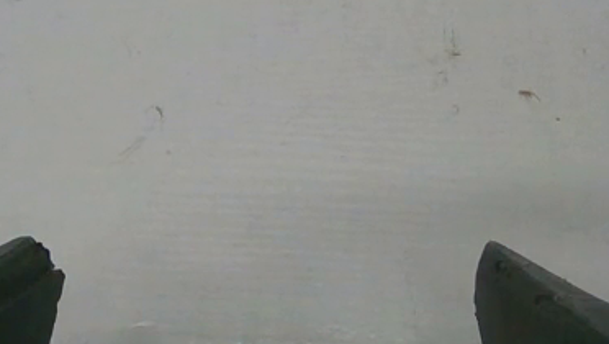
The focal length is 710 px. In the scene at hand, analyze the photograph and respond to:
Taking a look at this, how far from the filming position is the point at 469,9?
24.0cm

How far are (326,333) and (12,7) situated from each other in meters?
0.16

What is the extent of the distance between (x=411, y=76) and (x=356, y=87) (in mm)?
18

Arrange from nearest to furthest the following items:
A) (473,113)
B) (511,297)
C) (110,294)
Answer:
(511,297) → (110,294) → (473,113)

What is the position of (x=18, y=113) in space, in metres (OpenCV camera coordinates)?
(-0.092, -0.019, 0.224)

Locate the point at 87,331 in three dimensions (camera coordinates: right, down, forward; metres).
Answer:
(-0.059, 0.044, 0.191)

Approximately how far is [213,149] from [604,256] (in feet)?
0.38

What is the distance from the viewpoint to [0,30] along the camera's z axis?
240mm

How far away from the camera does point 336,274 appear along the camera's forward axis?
0.20 meters

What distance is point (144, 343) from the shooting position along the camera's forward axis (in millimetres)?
189

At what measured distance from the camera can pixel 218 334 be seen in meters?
0.19

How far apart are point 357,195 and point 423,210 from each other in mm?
19

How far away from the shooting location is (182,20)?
0.24 meters

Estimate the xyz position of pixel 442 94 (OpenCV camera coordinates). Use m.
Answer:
(0.043, -0.024, 0.224)

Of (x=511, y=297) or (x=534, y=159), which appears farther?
(x=534, y=159)

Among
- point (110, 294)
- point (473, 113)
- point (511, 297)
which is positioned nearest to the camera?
point (511, 297)

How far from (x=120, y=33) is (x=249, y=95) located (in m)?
0.05

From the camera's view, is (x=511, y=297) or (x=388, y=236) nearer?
(x=511, y=297)

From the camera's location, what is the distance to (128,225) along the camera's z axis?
20.5cm

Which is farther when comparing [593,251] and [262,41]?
[262,41]

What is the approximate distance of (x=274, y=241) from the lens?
7.97 inches

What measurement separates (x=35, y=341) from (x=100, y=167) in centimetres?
8.8

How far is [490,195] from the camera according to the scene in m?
0.21
